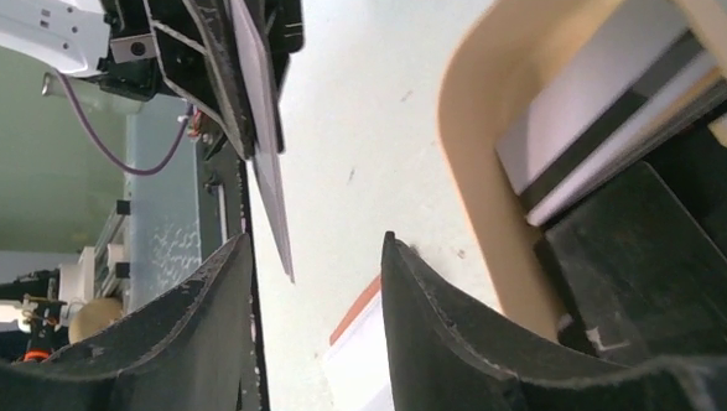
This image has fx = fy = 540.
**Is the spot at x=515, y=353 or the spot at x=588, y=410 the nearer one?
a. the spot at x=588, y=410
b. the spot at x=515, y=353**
a

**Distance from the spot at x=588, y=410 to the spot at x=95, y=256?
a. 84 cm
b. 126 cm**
b

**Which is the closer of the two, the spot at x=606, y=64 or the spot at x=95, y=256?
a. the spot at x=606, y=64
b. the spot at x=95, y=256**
a

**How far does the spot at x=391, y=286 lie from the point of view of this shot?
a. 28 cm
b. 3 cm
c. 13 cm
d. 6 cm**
c

